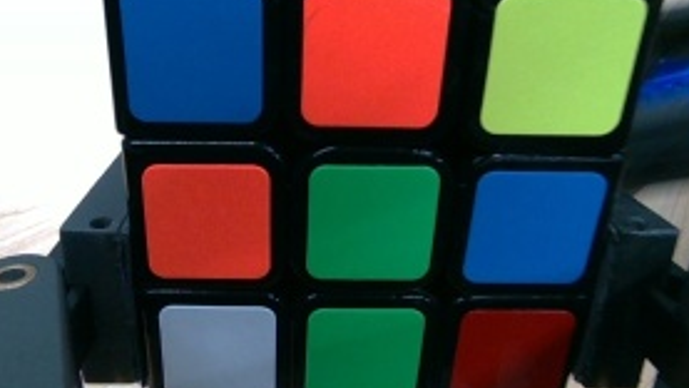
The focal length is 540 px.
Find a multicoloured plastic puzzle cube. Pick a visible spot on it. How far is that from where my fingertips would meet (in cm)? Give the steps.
Where the fingertips would meet: pixel (331, 173), depth ≈ 11.2 cm
Multicoloured plastic puzzle cube: pixel (371, 190), depth ≈ 6.8 cm
Forward = object depth - fingertip depth = 6.8 - 11.2 = -4.4 cm
Right of the fingertips ≈ 0.1 cm
Down from the fingertips ≈ 0.1 cm
Total distance = √(forward² + right² + down²) = √((-4.4)² + 0.1² + 0.1²) = 4.4 cm
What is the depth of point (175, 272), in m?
0.074
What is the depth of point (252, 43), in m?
0.063
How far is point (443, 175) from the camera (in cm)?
6.7
